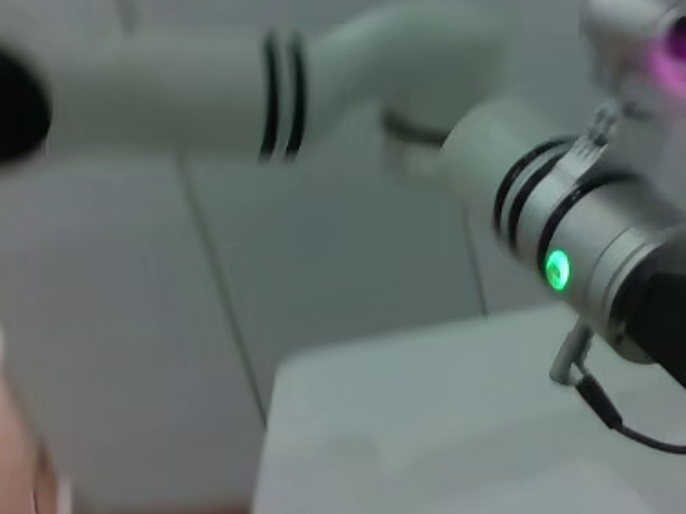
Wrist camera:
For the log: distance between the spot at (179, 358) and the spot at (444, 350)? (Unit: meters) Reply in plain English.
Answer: Roughly 0.79m.
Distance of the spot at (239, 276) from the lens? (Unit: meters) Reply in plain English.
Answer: It's 1.45m away.
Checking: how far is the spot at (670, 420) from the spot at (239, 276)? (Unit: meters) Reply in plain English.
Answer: Close to 0.86m.
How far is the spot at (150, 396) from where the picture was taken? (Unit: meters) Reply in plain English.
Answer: Its depth is about 1.55m.
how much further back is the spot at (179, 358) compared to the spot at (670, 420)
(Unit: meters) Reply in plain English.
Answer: It's 0.86m farther away.
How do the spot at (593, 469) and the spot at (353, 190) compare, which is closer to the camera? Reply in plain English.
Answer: Looks like the spot at (593, 469).
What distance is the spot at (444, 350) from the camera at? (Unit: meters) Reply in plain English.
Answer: It's about 0.79m away.
